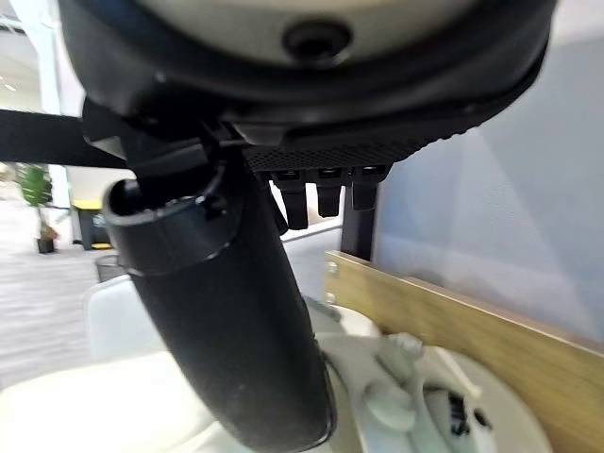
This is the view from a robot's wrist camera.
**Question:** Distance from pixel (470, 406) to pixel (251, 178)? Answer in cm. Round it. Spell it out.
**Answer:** Twelve centimetres

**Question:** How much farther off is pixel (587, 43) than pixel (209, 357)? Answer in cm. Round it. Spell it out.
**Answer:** Four centimetres

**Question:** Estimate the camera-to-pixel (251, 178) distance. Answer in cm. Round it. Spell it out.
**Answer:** Six centimetres

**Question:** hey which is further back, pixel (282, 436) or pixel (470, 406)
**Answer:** Pixel (470, 406)

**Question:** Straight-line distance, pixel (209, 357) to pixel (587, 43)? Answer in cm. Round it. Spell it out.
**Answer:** Seventeen centimetres

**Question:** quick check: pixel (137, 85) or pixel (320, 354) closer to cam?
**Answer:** Pixel (137, 85)

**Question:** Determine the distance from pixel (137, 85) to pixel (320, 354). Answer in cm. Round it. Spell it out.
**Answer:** Eight centimetres

